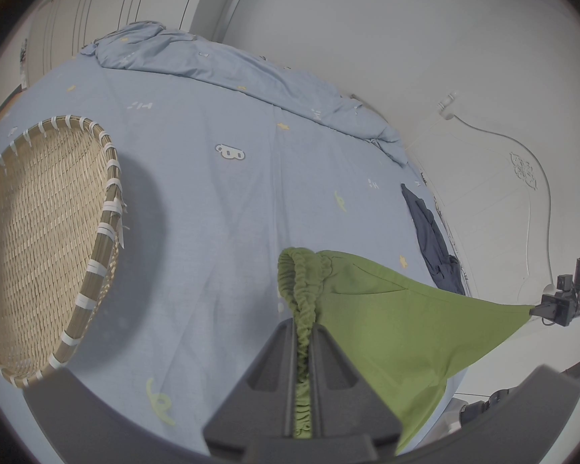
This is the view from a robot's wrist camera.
**distance from camera to the spot at pixel 356,235?
(1) 68.0 centimetres (2) 32.9 centimetres (3) 15.9 centimetres (4) 7.7 centimetres**
2

**What's the z-distance of the spot at pixel 214,283 from the camera?
(1) 36.2 centimetres (2) 72.8 centimetres (3) 146.3 centimetres (4) 18.0 centimetres**
4

**Check whether the distance from the camera to the spot at pixel 271,148 exceeds 60 centimetres.
(1) No (2) Yes**
1

**Where along the depth axis is the spot at pixel 396,256, counting from the camera?
(1) 6.3 centimetres (2) 11.4 centimetres (3) 20.4 centimetres (4) 36.7 centimetres**
4

**How far away does the spot at pixel 216,143 sit from the point where this was shot?
(1) 16.0 centimetres (2) 27.0 centimetres**
2

**The spot at pixel 216,143 to the spot at pixel 177,307, how far?
(1) 46.8 centimetres (2) 25.7 centimetres (3) 14.1 centimetres**
2

**How far off is the spot at pixel 237,120 from whoever took this picture?
(1) 68.6 centimetres (2) 145.7 centimetres (3) 309.6 centimetres (4) 32.3 centimetres**
4

**Find the distance between the spot at pixel 177,307 and the camera.
(1) 7.4 centimetres (2) 15.1 centimetres (3) 31.0 centimetres (4) 3.6 centimetres**
2

